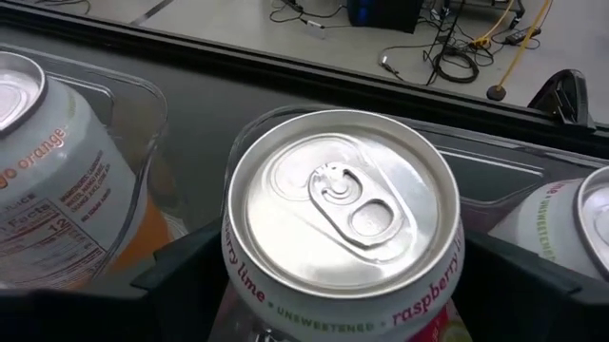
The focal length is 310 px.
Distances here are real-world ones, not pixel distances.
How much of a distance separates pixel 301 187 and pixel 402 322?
0.124ft

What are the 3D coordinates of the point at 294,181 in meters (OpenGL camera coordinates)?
(-0.003, -0.002, -0.077)

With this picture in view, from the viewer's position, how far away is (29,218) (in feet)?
0.310

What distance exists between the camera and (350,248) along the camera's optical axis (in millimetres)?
68

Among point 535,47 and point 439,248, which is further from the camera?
point 535,47

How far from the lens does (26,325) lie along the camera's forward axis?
0.036 m

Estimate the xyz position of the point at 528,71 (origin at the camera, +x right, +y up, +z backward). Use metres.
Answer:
(1.385, 0.637, -1.915)

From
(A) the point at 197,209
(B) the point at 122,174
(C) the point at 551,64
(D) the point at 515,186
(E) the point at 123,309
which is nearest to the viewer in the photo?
(E) the point at 123,309

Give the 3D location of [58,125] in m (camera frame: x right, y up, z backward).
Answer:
(-0.080, 0.015, -0.099)

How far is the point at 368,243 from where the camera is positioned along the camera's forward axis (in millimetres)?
67

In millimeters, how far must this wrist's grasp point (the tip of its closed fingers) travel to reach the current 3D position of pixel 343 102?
225

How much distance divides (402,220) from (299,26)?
7.744 feet

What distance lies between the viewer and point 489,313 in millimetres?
78

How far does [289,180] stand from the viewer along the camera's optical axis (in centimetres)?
7.7

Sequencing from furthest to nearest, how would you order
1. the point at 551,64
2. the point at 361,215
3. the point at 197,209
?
1. the point at 551,64
2. the point at 197,209
3. the point at 361,215

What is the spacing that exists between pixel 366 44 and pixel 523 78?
98.2 cm

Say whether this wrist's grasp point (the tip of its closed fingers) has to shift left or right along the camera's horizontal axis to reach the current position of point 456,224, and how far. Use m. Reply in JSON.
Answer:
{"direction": "right", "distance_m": 0.023}

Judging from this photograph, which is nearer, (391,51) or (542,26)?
(391,51)

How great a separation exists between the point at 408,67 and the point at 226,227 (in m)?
2.076

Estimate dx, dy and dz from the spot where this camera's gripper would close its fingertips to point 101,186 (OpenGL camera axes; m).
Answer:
(-0.086, 0.014, -0.004)

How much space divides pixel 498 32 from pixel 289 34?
1.506 m

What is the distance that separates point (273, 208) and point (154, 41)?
339 mm

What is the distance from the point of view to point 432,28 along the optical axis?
2.243 m

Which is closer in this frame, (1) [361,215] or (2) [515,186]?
(1) [361,215]

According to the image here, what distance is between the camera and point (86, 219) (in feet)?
0.365

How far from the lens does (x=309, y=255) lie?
6.8 cm

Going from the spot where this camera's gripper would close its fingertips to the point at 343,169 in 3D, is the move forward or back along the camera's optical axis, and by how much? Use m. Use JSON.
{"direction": "back", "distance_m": 0.033}
